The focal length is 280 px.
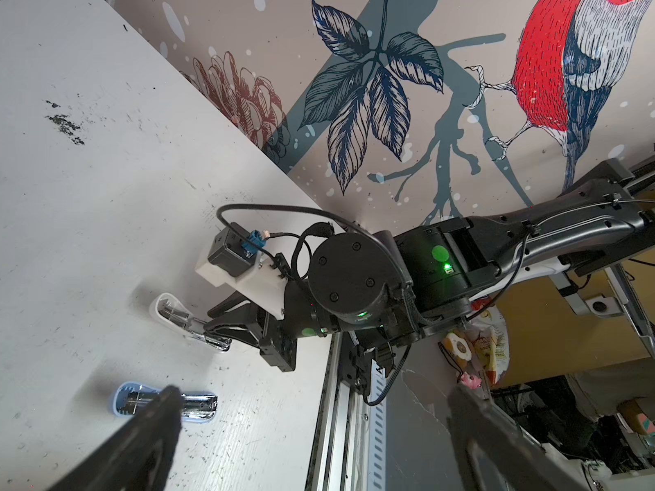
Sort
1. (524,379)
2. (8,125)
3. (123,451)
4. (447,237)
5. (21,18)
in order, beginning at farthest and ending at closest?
(524,379)
(21,18)
(8,125)
(447,237)
(123,451)

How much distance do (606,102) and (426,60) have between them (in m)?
0.32

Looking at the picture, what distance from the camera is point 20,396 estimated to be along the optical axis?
21.7 cm

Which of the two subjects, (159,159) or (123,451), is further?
(159,159)

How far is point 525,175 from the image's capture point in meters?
0.61

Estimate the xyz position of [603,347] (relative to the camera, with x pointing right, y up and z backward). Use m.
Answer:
(0.925, -0.319, -0.986)

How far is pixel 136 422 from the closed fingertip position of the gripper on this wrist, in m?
0.05

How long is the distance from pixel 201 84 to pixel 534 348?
4.515 feet

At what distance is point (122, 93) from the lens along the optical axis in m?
0.42

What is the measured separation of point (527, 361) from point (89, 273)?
55.28 inches

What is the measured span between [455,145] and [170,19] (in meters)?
0.64

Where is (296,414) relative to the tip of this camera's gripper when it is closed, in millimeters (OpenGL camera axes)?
(-38, -167, -287)

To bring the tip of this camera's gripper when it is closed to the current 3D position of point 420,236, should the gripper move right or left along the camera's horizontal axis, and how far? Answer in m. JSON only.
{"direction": "right", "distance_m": 0.094}

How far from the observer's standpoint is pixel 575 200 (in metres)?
0.29

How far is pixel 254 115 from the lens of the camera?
0.63 meters

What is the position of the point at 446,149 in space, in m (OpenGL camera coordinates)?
(0.252, 0.192, -0.599)

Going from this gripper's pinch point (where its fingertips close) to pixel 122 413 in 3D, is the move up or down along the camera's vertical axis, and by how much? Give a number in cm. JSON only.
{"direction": "down", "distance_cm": 8.4}

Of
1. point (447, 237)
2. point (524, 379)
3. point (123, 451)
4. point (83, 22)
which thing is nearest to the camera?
point (123, 451)

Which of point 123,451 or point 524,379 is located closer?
point 123,451

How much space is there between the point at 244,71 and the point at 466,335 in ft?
2.78

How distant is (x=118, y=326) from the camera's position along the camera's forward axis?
0.28 meters

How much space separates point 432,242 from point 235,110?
1.856 feet

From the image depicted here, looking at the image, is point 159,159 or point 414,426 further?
point 414,426

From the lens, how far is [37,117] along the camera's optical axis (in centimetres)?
31.9

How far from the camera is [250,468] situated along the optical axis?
0.31 metres

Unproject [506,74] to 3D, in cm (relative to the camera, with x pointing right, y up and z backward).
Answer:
(31.5, 28.3, -49.9)

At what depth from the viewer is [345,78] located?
54.6cm
